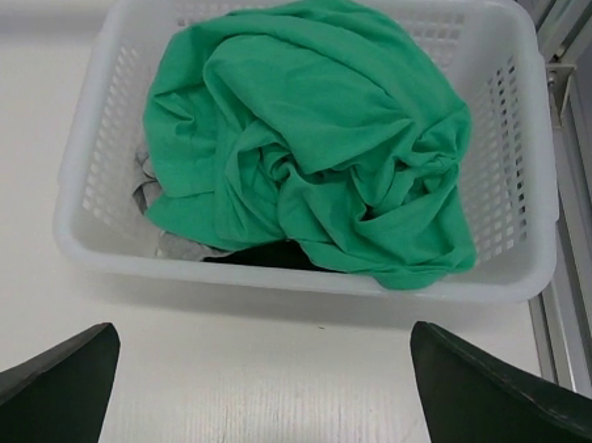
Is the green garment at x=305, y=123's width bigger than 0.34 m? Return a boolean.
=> false
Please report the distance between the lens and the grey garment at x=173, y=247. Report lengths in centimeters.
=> Its depth is about 37.8 cm.
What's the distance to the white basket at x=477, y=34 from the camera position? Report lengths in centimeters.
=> The white basket at x=477, y=34 sits about 43.1 cm away.
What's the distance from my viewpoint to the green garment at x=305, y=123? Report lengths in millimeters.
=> Depth: 322 mm.
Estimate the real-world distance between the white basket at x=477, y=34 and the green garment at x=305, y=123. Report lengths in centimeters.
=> I'd say 21.8 cm.
